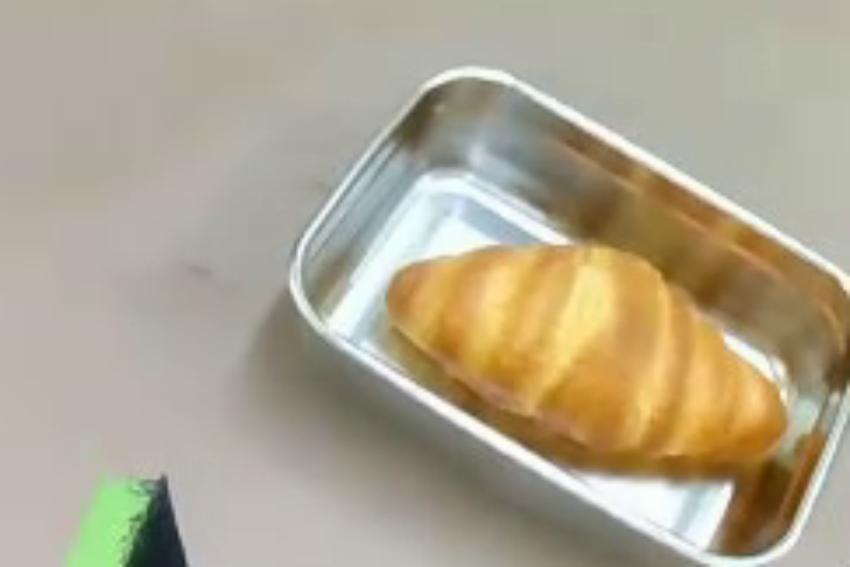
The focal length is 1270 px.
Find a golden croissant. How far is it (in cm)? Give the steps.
Position in the image: (575, 341)
Edge pixels: (413, 266), (781, 430)
Apparent span = sqrt((781 - 413)**2 + (430 - 266)**2) = 403 px
Real span ~ 14.4 cm
Depth = focal length * real span / apparent span = 1270 * 14.4 / 403 = 45.4 cm
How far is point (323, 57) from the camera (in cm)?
51.8
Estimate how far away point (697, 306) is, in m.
0.47
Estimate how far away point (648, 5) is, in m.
0.58
